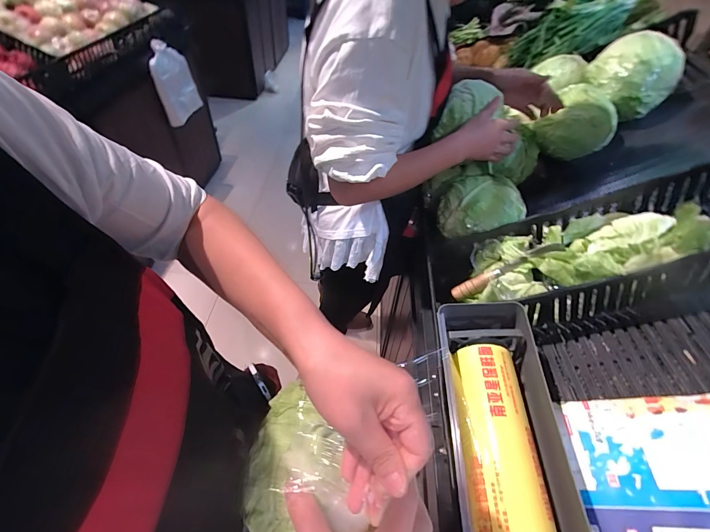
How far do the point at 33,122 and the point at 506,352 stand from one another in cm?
53.9

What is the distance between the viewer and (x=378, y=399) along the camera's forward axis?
0.771 ft

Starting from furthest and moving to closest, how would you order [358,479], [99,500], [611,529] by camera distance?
1. [611,529]
2. [358,479]
3. [99,500]

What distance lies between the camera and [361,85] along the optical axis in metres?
0.487

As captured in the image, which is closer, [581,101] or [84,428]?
[84,428]

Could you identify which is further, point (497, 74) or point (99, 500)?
point (497, 74)

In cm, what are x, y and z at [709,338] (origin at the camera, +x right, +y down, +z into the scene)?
(50.3, 10.3, 48.1)

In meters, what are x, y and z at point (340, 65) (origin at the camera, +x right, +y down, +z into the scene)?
(-0.020, -0.274, 0.464)

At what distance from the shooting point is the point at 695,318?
0.503m

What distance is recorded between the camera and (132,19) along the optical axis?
1.770 m

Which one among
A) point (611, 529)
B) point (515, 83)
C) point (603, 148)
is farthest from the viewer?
point (603, 148)

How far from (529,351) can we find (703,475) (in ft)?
0.719

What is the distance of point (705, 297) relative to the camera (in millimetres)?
512

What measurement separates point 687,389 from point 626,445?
0.391ft

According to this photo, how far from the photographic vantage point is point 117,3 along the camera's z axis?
1.807m

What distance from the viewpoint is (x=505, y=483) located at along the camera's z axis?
0.380m

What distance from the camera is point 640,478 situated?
0.416 m

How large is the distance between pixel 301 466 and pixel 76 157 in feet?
0.898

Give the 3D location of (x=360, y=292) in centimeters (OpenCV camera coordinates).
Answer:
(1.4, 6.7, 84.1)

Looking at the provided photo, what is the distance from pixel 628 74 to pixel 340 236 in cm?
69.2

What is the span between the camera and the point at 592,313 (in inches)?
22.19

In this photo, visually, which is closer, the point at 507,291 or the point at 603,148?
the point at 507,291

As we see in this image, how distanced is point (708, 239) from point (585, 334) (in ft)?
0.742
